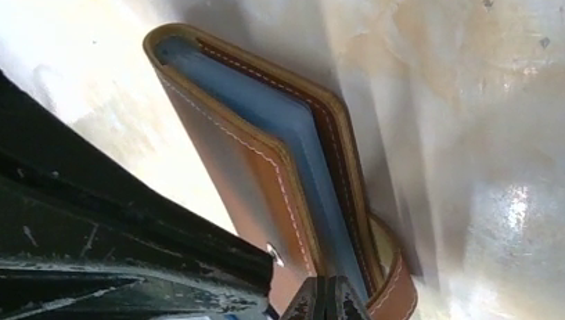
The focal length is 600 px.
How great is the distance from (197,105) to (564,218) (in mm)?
92

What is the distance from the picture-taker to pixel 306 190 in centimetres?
14.1

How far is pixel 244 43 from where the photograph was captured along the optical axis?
162 millimetres

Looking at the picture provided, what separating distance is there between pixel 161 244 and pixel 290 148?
0.04 meters

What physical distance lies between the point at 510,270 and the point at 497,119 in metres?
0.04

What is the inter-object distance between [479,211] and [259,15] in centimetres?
6.9

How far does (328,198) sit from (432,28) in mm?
54

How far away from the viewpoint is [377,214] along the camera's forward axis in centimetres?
16.3

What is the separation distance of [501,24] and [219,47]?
92 millimetres

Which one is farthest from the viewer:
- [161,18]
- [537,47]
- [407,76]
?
[161,18]

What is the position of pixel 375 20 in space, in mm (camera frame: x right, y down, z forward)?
(18, -26, 114)

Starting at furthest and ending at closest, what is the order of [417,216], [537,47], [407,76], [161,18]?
[161,18], [417,216], [407,76], [537,47]

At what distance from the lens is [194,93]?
0.15m

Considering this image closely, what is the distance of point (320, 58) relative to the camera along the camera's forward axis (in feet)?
0.45

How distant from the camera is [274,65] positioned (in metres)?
0.15

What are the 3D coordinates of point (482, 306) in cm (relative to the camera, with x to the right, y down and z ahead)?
(5.2, 3.8, 14.9)

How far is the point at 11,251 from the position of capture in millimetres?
116

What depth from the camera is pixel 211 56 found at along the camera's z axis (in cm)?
17.1

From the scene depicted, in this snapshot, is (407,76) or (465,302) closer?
(407,76)

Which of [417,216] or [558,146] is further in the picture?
[417,216]

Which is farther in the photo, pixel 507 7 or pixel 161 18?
pixel 161 18

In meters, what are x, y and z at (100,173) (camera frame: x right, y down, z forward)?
(-0.039, 0.003, 0.135)

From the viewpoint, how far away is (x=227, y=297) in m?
0.15
